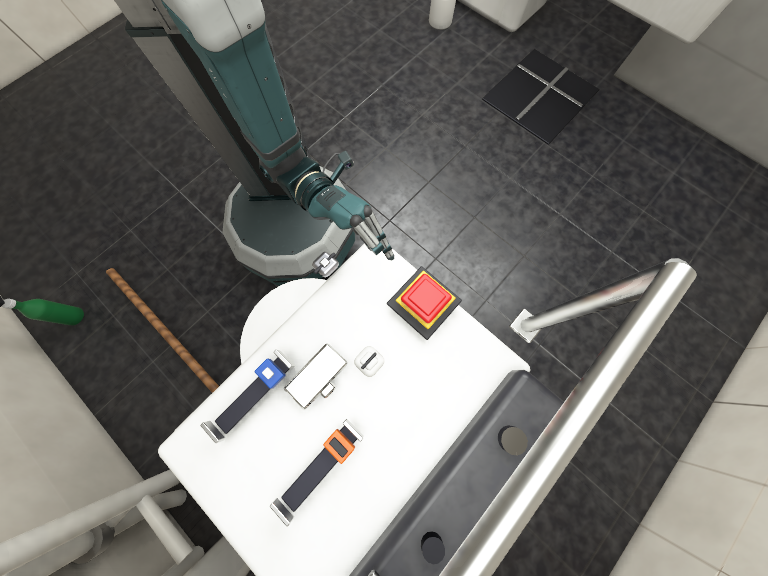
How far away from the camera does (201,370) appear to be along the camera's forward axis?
52.16 inches

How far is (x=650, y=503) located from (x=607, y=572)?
30.6cm

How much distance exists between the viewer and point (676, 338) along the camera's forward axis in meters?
1.394

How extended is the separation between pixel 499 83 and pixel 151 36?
5.584 feet

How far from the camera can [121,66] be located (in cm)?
182.1

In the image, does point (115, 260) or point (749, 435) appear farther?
point (115, 260)

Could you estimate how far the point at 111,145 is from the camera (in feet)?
5.491

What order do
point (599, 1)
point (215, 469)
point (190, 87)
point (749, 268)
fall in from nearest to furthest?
1. point (215, 469)
2. point (190, 87)
3. point (749, 268)
4. point (599, 1)

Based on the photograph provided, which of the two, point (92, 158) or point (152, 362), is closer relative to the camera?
point (152, 362)

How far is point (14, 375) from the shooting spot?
117.7 cm

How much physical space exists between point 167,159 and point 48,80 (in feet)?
3.098

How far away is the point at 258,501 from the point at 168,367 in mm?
1072

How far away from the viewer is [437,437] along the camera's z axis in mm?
590

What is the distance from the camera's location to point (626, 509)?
121.6 centimetres

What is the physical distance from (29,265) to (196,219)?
2.602ft

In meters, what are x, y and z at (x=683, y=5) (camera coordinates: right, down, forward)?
(1.072, -1.012, 1.123)

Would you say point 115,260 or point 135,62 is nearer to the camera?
point 115,260

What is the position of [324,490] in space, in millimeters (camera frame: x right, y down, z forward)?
(-107, 366, 566)

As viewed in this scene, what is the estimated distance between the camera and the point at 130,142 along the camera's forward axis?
1.679 metres

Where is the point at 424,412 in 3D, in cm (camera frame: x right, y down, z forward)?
(7.8, 23.9, 60.2)

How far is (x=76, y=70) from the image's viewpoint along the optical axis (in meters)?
1.814

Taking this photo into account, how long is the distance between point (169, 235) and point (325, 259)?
1309 millimetres

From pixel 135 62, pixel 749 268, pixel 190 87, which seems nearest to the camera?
pixel 190 87
